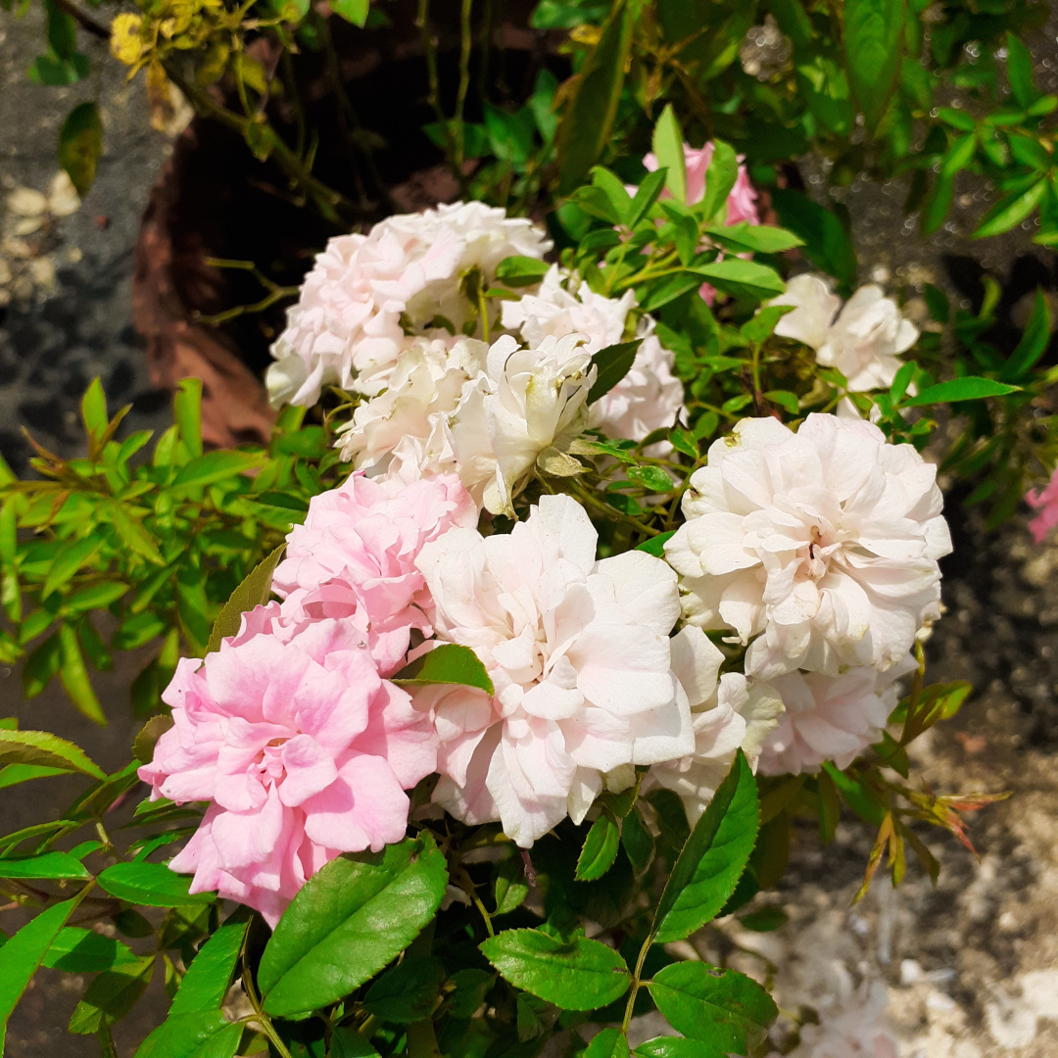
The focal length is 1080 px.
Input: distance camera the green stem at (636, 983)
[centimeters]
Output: 22.3cm
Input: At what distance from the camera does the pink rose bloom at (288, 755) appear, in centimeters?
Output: 20.5cm
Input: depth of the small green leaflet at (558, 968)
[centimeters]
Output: 21.7cm
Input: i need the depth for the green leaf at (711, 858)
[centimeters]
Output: 22.3cm
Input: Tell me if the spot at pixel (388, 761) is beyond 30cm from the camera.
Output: No
